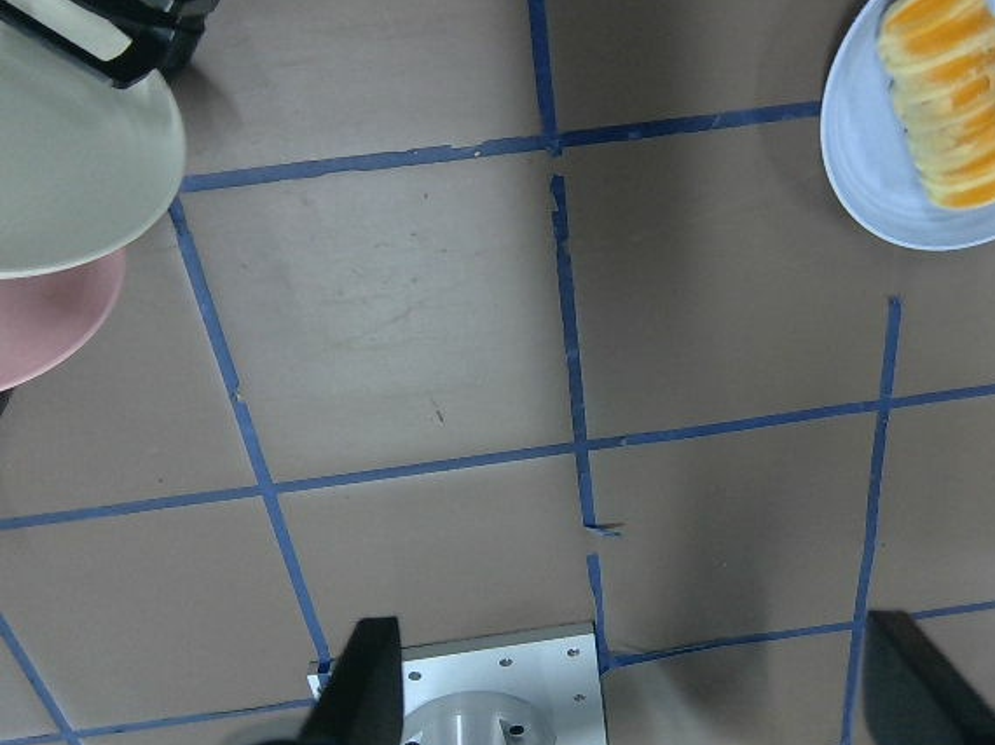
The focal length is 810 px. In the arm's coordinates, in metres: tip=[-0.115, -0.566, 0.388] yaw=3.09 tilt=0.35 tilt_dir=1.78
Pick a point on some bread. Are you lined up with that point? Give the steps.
Bread: at (940, 44)
Spot straight below the gripper: (522, 167)
Gap right in the picture ≈ 0.242 m
Gap up in the picture ≈ 0.071 m
Picture right, in the arm's axes = (cos(yaw), sin(yaw)) = (cos(3.09), sin(3.09)) = (-0.999, 0.052)
Picture up, in the arm's axes = (-sin(yaw), cos(yaw)) = (-0.052, -0.999)
Move = gap right × picture right + gap up × picture up = 0.242 × (-0.999, 0.052) + 0.071 × (-0.052, -0.999) = (-0.245, -0.058) m
Target = tip + move = (-0.115, -0.566) + (-0.245, -0.058) = (-0.360, -0.624) m
Length of the move = √((-0.245)² + (-0.058)²) = 0.252 m
Lined up (within 0.02 m)? 0.252 ≥ 0.02, so no
